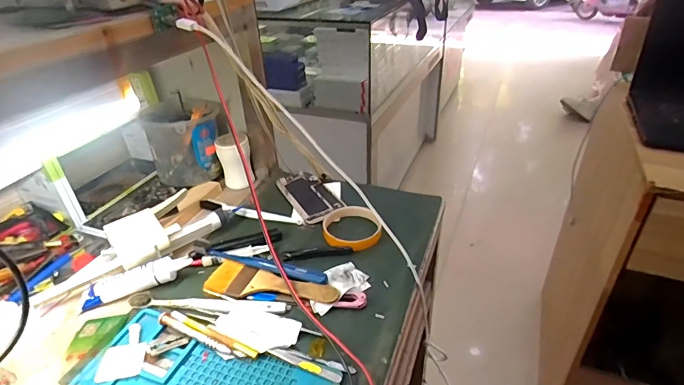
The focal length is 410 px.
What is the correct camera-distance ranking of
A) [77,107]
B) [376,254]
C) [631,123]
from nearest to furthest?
[77,107] < [376,254] < [631,123]

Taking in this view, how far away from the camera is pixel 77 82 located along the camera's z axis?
1.245 feet

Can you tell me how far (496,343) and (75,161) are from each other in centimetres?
181.8

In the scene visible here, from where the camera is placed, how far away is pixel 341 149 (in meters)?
1.345

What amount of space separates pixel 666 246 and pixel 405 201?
410mm

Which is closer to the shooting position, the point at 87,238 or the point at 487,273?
the point at 87,238

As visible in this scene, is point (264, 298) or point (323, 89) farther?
point (323, 89)

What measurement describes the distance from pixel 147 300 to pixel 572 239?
1.075 meters

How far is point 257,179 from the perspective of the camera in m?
0.721

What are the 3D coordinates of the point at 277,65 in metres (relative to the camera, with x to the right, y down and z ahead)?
(-0.207, -0.408, 1.312)

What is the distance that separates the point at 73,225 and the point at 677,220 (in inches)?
35.17

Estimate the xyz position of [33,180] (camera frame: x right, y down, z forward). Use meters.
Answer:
(-0.443, -0.017, 0.587)

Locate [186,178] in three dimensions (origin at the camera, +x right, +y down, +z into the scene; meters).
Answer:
(-0.255, -0.022, 0.670)

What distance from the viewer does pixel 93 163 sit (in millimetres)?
760

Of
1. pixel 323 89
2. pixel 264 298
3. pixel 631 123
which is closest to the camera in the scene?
pixel 264 298

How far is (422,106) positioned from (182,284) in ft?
6.496

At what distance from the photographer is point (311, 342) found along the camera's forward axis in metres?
0.427

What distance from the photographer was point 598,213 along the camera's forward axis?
96.5cm

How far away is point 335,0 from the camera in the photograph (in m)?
1.576

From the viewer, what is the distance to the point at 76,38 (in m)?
0.364

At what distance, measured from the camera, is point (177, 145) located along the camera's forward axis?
639 millimetres

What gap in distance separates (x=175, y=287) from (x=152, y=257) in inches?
2.06
